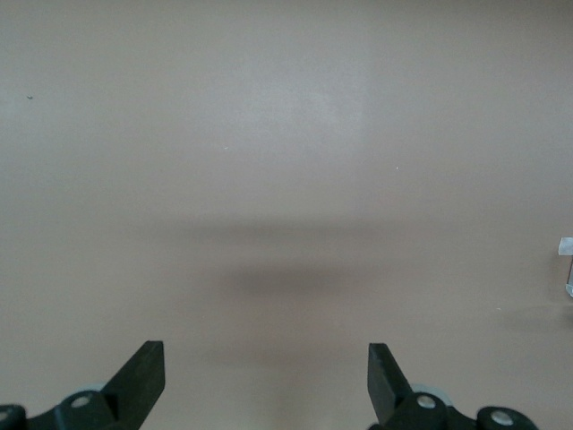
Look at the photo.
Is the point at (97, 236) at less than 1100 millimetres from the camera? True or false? true
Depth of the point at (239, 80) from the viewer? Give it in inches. approx. 20.8 inches
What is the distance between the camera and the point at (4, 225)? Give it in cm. approx. 57.2 centimetres
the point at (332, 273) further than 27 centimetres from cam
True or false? true
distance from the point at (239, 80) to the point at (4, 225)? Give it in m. approx. 0.457 metres
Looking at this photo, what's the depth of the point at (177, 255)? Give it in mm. approx. 582 millimetres
